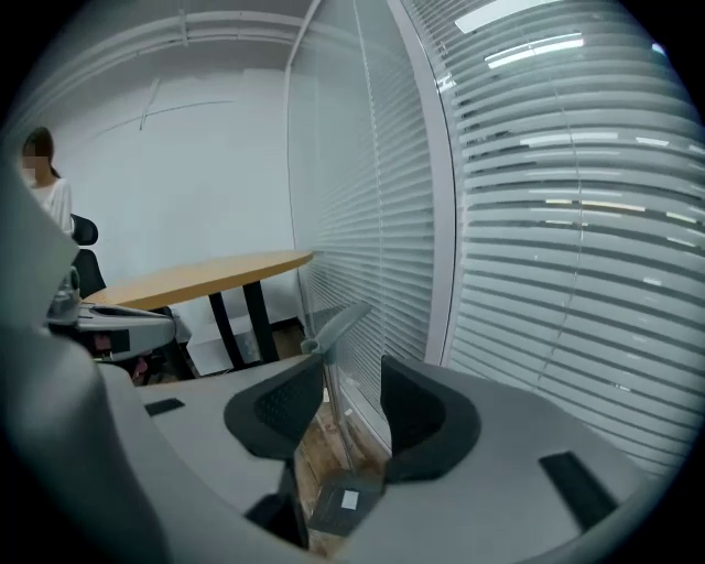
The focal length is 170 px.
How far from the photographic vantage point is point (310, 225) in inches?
28.53

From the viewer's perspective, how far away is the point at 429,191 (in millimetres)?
227

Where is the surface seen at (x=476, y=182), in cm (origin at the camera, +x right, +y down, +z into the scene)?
(15.0, -12.2, 16.1)

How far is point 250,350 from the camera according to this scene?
85.4 cm

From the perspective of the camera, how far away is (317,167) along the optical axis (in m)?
0.555

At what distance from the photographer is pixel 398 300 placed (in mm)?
341

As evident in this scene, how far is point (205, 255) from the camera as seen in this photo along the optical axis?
808 millimetres

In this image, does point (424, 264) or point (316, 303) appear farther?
point (316, 303)

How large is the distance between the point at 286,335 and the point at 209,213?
1002mm

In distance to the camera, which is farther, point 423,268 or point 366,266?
point 366,266

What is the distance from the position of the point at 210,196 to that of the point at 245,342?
896mm

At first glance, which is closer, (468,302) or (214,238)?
(468,302)

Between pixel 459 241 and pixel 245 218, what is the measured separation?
3.616 feet

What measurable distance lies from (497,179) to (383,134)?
0.790ft

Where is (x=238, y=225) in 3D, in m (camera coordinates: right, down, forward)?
(-0.711, -0.338, 0.862)

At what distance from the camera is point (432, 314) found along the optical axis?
0.253 meters

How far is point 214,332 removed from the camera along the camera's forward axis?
79.1 centimetres

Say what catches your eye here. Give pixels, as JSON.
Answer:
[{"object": "handle", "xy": [334, 325]}]
